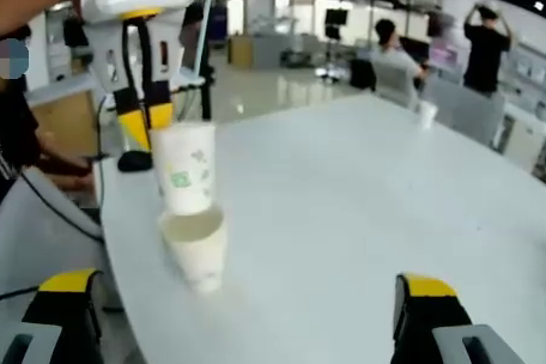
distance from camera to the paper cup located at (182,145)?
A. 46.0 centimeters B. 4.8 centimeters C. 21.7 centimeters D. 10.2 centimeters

C

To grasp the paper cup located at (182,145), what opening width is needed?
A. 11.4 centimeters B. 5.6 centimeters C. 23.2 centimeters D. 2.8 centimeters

B

